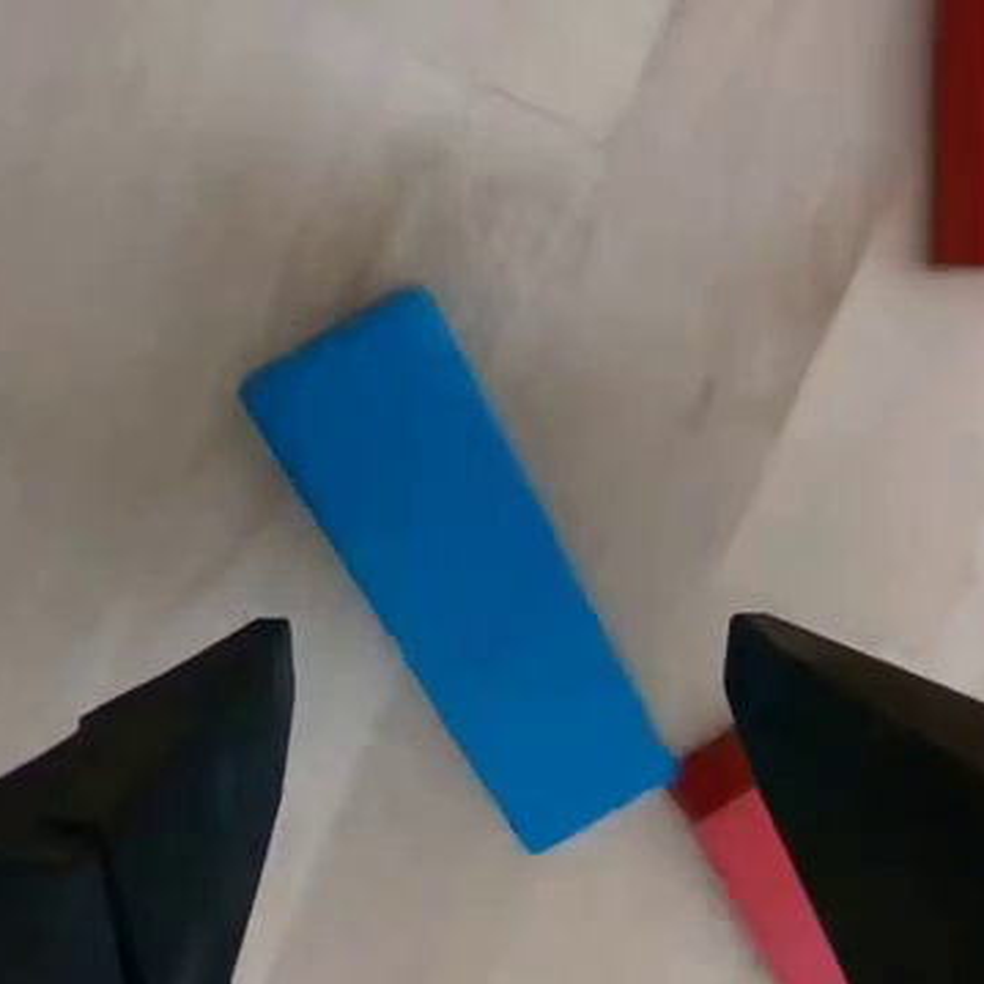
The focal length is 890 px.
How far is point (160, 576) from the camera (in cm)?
13.4
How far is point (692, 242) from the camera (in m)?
0.135
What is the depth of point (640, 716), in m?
0.141
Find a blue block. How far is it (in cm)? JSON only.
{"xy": [456, 566], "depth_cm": 12.8}
